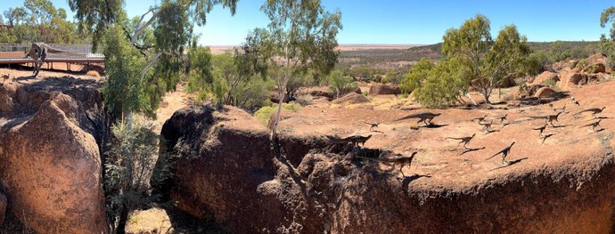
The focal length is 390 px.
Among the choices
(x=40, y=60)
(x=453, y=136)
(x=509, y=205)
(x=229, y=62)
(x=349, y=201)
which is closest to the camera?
(x=509, y=205)

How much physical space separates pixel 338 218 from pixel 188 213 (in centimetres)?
638

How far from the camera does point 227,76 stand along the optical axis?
3228 centimetres

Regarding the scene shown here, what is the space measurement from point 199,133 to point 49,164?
5.18 meters

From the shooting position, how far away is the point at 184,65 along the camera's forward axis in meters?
20.0

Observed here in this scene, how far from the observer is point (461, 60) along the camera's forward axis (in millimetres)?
23547

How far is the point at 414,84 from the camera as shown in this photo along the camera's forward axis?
2927cm

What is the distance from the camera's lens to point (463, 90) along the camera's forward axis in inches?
891

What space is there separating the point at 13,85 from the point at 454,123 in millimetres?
15199

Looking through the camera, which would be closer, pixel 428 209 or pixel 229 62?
pixel 428 209

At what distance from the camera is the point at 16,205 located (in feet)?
35.9

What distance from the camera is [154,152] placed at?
47.1 ft

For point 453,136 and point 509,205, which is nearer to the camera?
point 509,205

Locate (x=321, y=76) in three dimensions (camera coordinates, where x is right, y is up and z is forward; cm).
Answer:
(47, 137, 1335)

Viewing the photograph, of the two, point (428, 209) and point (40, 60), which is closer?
point (428, 209)

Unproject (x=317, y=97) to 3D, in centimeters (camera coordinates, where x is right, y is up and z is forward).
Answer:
(122, 234, 4656)

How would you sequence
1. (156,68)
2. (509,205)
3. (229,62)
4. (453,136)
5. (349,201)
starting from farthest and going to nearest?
1. (229,62)
2. (156,68)
3. (453,136)
4. (349,201)
5. (509,205)

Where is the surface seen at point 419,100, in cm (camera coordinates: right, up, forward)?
(684, 98, 2391)

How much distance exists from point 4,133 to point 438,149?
12.3 meters

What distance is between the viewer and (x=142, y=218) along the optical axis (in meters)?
13.6

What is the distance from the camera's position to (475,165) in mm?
9336

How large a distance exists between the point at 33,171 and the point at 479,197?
1146cm

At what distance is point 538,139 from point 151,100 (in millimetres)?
17807
